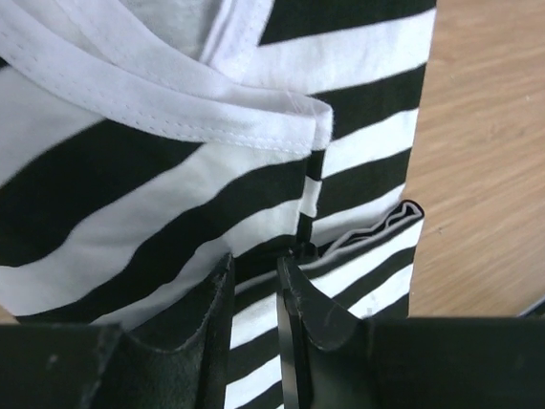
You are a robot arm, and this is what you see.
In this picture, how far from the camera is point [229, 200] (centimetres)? 13.2 cm.
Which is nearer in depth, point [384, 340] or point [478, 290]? Point [384, 340].
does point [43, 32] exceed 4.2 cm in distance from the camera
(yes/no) Yes.
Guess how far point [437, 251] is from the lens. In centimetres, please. 25.0 cm.
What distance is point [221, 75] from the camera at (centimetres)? 11.2 cm.
